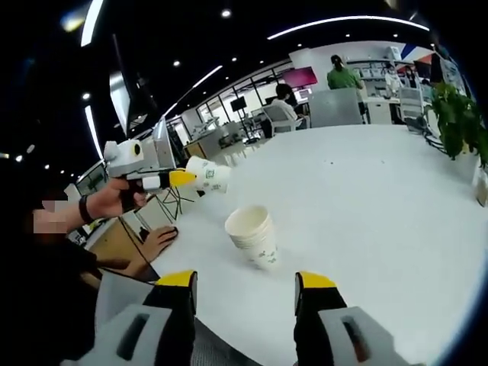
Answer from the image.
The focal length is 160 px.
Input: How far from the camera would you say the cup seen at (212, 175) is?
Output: 293 millimetres
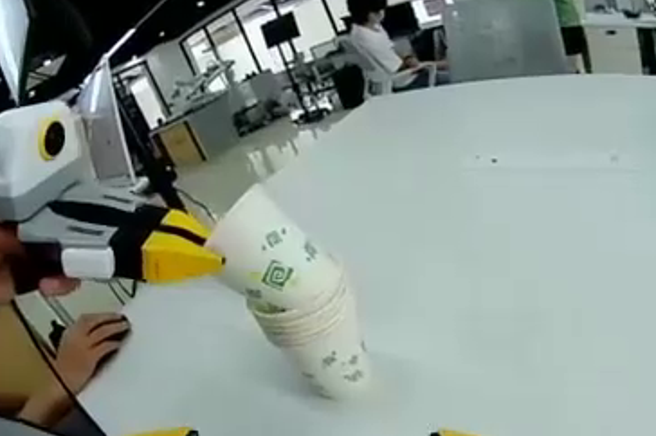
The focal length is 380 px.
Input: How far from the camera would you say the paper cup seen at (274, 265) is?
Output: 233 millimetres
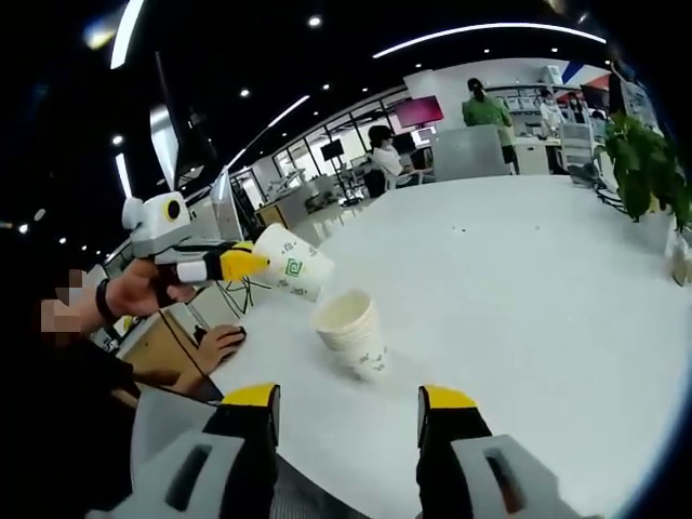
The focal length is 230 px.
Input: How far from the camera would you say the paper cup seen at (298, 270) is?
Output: 229 millimetres
